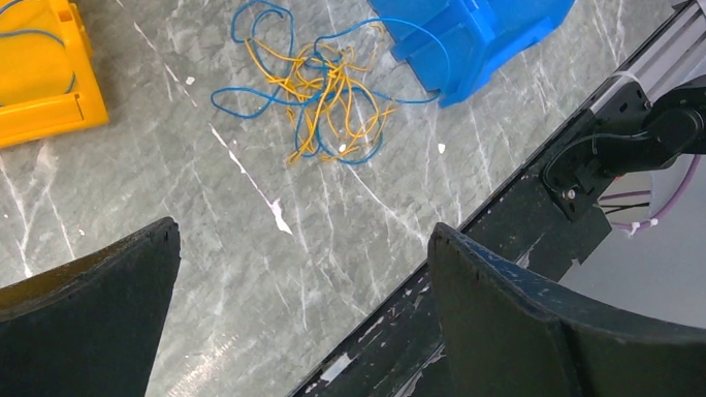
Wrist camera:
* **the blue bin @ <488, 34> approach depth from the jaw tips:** 21.1 cm
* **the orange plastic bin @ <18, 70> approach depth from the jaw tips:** 17.7 cm
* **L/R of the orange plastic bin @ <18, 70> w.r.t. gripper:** left
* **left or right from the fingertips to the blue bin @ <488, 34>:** right
